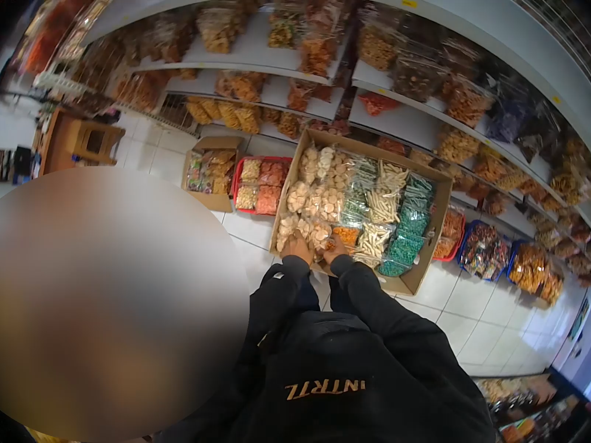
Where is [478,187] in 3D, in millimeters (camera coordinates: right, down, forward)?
(1112, -206, 1045)

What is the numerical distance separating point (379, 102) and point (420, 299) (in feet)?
4.449

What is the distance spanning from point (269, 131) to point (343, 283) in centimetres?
104.2

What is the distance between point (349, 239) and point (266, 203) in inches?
19.82

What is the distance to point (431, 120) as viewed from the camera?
2.365 ft

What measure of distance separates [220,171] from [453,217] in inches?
51.39

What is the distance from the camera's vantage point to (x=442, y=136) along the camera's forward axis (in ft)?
2.357

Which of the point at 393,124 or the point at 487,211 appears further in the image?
the point at 487,211

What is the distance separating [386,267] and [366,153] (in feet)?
1.343

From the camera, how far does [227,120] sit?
1.213 meters

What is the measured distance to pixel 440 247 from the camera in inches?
39.36

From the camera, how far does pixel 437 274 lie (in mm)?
1310

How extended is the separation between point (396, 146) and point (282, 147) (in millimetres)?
667

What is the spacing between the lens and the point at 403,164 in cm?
64.7

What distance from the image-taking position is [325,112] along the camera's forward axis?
0.784m

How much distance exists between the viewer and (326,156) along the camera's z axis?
2.342 feet

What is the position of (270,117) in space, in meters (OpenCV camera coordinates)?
(-0.144, -0.578, 1.167)

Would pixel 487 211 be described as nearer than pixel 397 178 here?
No

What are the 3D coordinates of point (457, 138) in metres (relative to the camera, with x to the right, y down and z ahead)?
(0.521, -0.271, 0.558)

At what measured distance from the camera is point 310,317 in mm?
457
